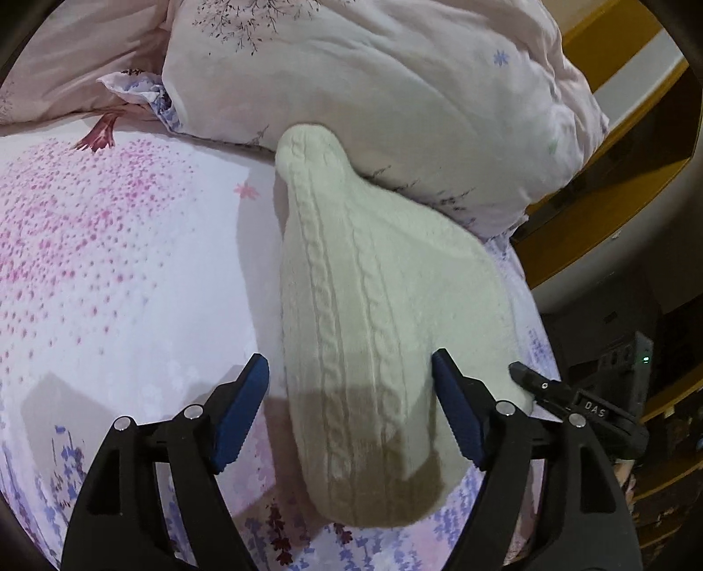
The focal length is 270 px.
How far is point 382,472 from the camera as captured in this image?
0.287 feet

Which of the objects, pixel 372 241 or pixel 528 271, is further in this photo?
pixel 528 271

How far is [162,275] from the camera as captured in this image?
0.119 metres

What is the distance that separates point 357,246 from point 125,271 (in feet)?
0.410

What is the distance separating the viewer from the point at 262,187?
0.193 m

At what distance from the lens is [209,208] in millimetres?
156

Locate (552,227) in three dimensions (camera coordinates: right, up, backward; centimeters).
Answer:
(119.2, 33.5, -124.2)

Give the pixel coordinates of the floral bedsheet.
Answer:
(110, 264)

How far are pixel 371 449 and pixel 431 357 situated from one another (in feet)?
0.168

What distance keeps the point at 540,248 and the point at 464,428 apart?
167.5cm

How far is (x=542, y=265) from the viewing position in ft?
4.317

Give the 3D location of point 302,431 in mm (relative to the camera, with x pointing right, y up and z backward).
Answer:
(-22, -65, -105)

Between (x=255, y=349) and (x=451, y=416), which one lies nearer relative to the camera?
(x=451, y=416)

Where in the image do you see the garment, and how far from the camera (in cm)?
[374, 316], 11.1 cm

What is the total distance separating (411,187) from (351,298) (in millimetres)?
203

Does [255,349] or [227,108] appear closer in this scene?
[255,349]

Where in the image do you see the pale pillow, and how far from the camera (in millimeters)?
(396, 88), 161 millimeters

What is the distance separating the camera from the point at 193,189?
0.155m

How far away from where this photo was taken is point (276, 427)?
11.8 cm

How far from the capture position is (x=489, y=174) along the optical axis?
0.800ft
